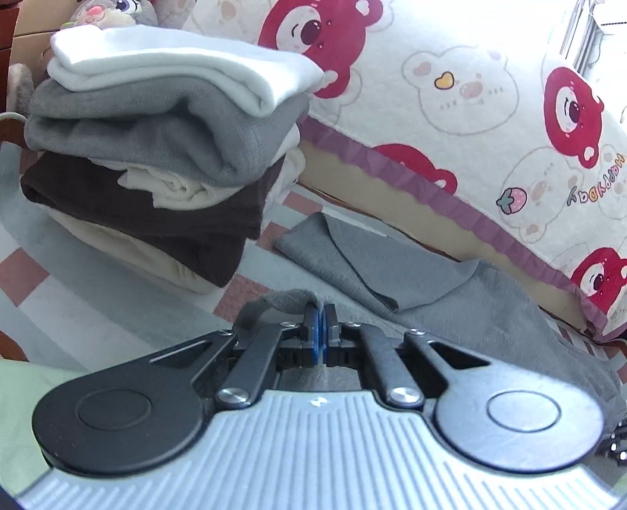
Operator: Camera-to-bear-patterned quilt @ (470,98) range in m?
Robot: Maybe 0.452 m.
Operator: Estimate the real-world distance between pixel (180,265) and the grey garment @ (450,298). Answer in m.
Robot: Straight line: 0.429 m.
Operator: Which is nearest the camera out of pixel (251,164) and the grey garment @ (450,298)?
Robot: Pixel (251,164) is closer to the camera.
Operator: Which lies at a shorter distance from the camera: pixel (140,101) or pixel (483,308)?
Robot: Going with pixel (140,101).
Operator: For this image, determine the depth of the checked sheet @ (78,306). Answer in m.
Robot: About 0.216 m.
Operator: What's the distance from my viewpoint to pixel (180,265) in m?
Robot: 0.268 m or so.
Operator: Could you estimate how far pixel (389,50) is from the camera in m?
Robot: Roughly 0.442 m from the viewpoint.
